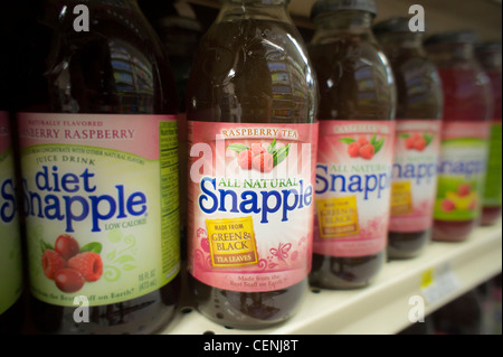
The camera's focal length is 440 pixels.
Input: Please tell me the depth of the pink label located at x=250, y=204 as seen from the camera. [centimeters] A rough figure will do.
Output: Looks like 22 centimetres.
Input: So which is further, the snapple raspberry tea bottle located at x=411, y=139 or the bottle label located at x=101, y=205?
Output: the snapple raspberry tea bottle
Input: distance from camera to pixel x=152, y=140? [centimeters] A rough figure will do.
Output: It's about 22 centimetres away.
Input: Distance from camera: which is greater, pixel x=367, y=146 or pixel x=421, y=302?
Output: Pixel x=421, y=302 lies farther out.
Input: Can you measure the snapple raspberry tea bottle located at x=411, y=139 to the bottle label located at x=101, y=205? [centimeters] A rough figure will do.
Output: I get 22 centimetres.
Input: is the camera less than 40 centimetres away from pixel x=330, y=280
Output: yes
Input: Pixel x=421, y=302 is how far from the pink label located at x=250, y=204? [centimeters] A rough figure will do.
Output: Around 17 centimetres, point to point.
